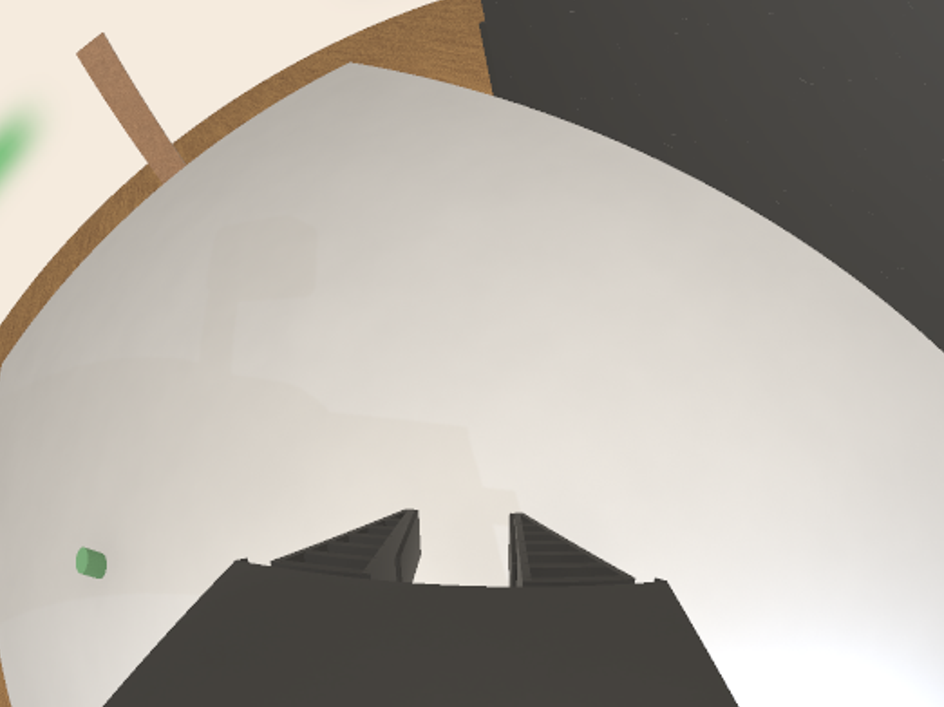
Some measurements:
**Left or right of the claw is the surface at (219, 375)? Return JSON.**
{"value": "left"}

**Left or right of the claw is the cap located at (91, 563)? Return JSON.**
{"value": "left"}

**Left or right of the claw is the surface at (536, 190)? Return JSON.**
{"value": "right"}

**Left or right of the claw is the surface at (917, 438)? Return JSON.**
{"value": "right"}

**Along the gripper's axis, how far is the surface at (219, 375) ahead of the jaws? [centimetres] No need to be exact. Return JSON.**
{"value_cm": 9}

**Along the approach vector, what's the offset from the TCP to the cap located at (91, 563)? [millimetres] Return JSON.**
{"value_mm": 18}

